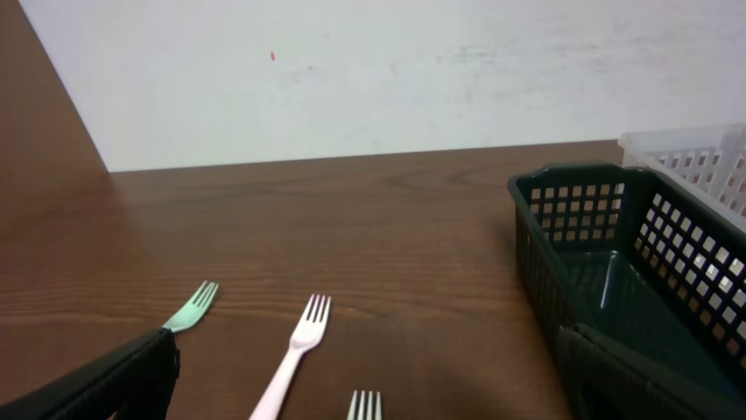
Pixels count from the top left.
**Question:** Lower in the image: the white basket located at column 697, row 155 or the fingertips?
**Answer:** The fingertips.

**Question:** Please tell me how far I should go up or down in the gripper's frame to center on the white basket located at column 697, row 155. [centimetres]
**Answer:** 4.2 cm down.

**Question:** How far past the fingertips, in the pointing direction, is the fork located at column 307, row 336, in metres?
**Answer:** 0.163 m.

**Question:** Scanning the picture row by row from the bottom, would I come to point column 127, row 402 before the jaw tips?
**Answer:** Yes.

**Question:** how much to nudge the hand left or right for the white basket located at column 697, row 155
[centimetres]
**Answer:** 32.0 cm to the right.

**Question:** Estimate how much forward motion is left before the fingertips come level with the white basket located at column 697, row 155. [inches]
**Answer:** 11.3 in.

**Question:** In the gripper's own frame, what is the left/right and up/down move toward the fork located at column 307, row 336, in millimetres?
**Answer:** 56 mm to the left; 158 mm down.

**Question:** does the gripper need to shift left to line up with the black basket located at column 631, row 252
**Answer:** No.

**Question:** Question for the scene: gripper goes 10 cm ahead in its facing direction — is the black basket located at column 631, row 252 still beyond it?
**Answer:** Yes.

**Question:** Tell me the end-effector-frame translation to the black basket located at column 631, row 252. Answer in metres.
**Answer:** 0.235 m to the right; 0.114 m down; 0.223 m forward.

